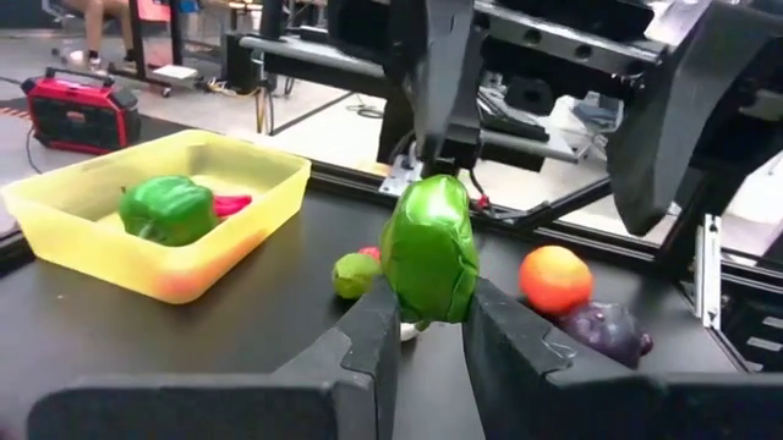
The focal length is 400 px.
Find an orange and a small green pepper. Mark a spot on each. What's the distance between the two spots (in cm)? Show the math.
Orange: at (556, 278), depth ≈ 40.6 cm
Small green pepper: at (430, 248), depth ≈ 8.7 cm
Difference across the image ≈ 16.6 cm
Depth difference = 40.6 − 8.7 = 31.9 cm
Straight-line distance = √(difference across the image² + depth difference²) = √(16.6² + 31.9²) = 36.0 cm
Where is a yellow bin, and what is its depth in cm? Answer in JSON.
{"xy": [184, 256], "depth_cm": 32.2}
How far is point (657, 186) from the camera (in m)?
0.105
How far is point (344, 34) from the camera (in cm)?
17.0
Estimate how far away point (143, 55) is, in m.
3.740
